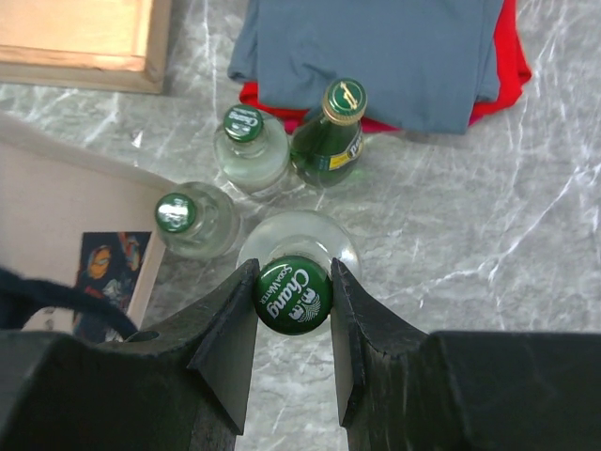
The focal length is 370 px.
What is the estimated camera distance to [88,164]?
0.24m

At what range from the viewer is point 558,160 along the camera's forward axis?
438mm

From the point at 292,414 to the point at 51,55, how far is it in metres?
0.43

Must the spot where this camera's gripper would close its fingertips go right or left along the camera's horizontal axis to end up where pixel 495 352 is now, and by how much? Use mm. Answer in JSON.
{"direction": "right", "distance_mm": 22}

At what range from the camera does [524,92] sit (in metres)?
0.44

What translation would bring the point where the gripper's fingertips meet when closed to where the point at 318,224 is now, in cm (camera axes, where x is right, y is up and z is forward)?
(1.1, 1.8, 3.1)

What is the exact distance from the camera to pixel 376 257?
0.42 metres

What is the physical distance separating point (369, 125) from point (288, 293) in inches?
13.12

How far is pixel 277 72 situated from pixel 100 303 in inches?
10.70

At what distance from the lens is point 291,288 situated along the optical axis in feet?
0.39

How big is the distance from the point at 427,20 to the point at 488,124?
0.460 feet

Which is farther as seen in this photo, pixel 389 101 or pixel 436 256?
pixel 436 256

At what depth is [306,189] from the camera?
418mm

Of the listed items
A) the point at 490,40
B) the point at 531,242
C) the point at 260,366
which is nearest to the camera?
the point at 260,366

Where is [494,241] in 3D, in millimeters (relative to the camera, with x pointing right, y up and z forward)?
(217, -20, 427)

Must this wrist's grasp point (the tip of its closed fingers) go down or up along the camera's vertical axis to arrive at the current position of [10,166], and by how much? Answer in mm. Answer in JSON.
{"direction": "up", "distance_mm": 46}

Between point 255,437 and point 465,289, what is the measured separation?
0.40 m

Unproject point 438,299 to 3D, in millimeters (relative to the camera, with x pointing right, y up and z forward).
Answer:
(148, -86, 419)

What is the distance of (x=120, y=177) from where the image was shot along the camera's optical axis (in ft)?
0.94

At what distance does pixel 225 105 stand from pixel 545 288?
426 mm

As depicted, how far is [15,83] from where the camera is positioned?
0.41 m

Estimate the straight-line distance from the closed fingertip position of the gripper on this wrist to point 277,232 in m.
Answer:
0.03

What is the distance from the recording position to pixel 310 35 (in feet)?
1.22

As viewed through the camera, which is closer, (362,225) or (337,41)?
(337,41)

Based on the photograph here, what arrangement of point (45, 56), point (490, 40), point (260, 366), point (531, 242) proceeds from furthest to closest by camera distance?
1. point (531, 242)
2. point (490, 40)
3. point (45, 56)
4. point (260, 366)

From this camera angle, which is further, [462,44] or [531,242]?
[531,242]

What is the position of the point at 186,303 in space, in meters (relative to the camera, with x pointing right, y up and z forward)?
(-0.133, -0.087, 0.403)
